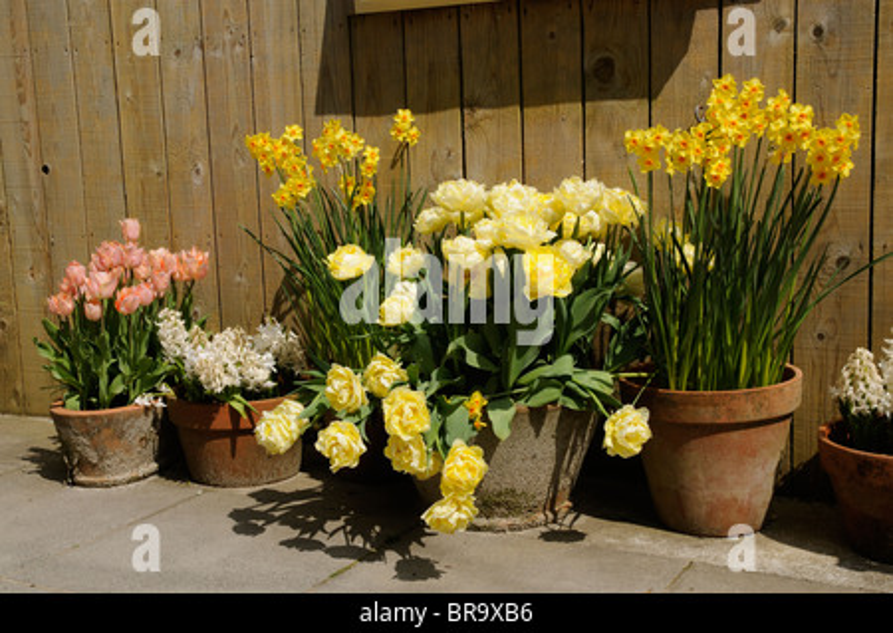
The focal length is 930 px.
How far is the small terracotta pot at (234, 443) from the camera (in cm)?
276.2
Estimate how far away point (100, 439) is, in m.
2.852
